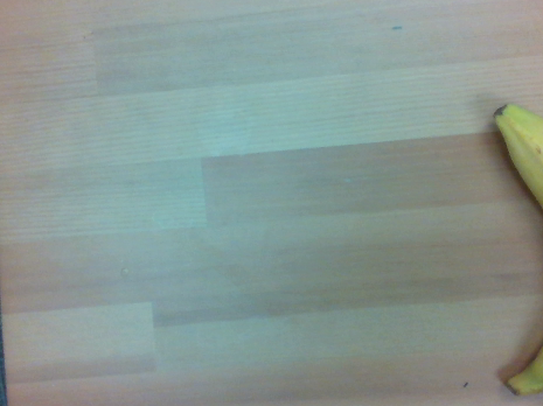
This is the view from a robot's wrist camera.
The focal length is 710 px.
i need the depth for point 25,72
0.434 metres
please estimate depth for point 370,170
0.425 metres
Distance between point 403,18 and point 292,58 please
0.071 metres
